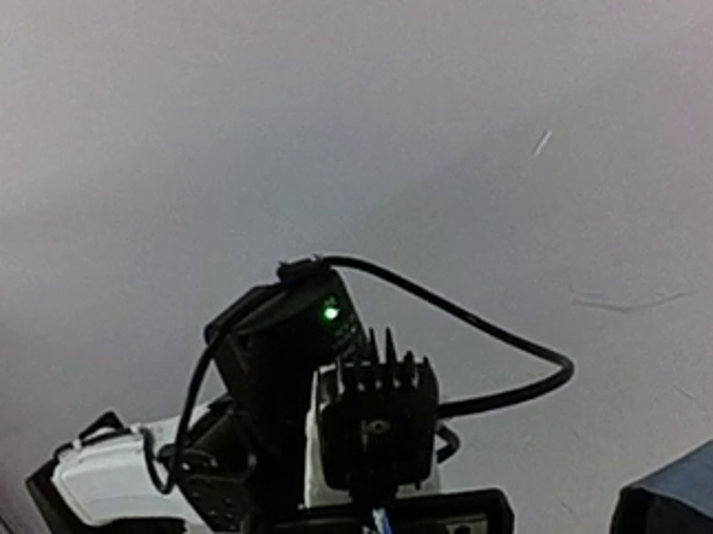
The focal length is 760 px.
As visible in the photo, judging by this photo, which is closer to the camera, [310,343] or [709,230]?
[310,343]

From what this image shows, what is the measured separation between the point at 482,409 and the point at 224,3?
44.2 cm

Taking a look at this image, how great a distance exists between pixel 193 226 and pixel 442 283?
24.0 centimetres

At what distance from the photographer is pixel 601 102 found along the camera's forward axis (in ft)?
2.265

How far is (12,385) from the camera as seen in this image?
0.722 m

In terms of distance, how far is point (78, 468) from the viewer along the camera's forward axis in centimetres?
49.5

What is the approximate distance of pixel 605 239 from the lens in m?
0.709

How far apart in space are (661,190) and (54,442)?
662 millimetres

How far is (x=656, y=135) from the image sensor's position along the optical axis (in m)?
0.696

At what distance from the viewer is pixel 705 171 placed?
0.701m

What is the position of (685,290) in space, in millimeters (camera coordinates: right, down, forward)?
(330, 19, 717)

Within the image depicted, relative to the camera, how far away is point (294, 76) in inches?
26.91

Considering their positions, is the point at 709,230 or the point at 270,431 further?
the point at 709,230

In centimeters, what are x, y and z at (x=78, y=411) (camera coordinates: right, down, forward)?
(-28.3, 13.9, 72.5)

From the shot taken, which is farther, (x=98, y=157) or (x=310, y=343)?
(x=98, y=157)

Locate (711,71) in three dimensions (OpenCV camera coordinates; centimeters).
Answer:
(34.8, -20.3, 68.7)

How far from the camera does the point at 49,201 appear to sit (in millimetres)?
696

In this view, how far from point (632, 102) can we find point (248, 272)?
0.400m

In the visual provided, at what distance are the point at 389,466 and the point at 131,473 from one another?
256mm

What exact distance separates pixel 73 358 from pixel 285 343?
0.482m

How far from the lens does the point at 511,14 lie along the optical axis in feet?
2.222
